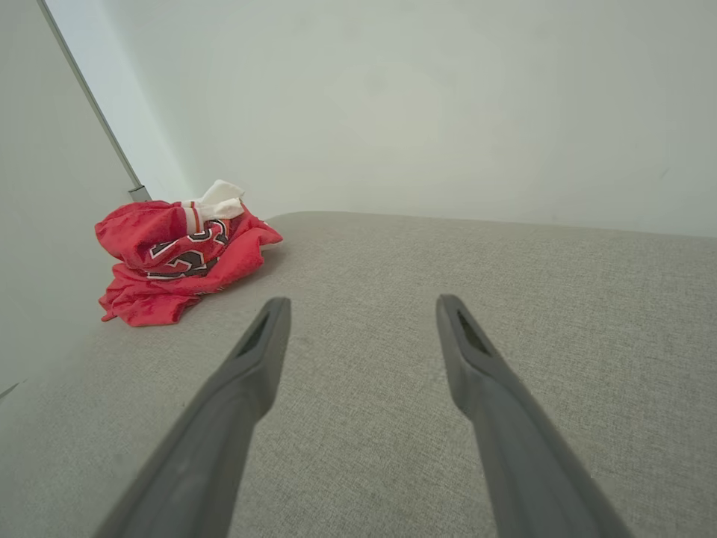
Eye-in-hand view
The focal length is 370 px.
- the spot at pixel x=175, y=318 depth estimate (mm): 380
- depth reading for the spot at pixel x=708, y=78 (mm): 354
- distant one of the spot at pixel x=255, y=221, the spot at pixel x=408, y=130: spot at pixel x=408, y=130
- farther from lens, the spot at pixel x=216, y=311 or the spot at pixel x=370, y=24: spot at pixel x=370, y=24
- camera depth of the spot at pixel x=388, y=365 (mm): 247
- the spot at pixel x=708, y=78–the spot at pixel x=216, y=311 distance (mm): 569
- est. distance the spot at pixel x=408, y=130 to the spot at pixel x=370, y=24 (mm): 165
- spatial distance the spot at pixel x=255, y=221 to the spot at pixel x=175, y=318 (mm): 142
